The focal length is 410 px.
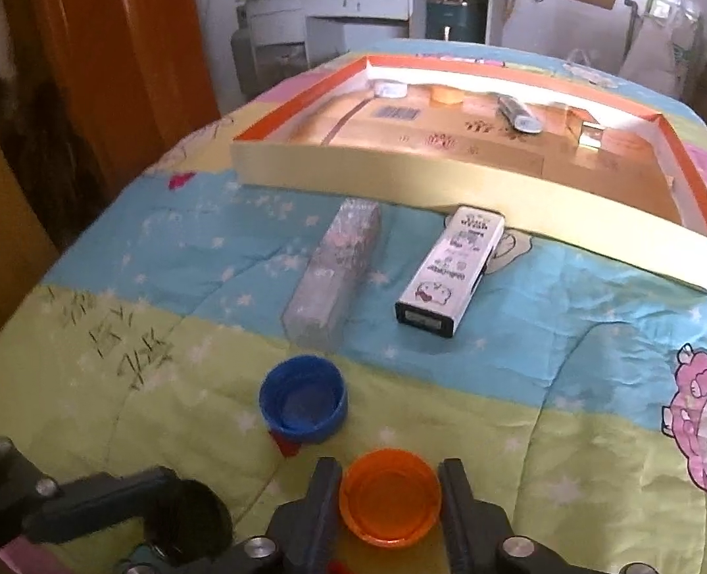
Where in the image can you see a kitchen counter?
(373, 0)

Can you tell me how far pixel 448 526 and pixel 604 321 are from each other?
0.119 meters

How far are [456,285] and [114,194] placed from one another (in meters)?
0.290

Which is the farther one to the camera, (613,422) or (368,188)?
(368,188)

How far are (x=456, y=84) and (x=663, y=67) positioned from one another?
3.974 ft

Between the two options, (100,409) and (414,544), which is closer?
(414,544)

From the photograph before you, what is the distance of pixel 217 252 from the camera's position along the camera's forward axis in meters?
0.212

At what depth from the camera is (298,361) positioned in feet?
0.465

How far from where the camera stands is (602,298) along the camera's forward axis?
163 mm

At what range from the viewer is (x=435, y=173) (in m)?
0.201

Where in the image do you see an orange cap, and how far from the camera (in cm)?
[389,496], 10.7 cm

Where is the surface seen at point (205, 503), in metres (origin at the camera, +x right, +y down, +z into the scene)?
(-0.049, 0.065, 0.109)

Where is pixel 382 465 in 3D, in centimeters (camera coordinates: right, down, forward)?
(0.8, 5.3, 11.2)

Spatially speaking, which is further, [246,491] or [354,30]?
[354,30]

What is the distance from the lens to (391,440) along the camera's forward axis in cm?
12.9

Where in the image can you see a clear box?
(334, 269)

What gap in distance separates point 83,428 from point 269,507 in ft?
0.321

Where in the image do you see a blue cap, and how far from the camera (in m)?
[304,400], 0.140 m

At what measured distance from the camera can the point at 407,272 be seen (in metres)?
0.186

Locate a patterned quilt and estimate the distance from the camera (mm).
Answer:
(630, 375), 134 mm

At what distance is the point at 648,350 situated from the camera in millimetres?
141

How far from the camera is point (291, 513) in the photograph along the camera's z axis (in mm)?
86

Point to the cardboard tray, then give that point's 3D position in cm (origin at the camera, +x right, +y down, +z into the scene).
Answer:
(466,184), at (5.6, -5.4, 19.8)
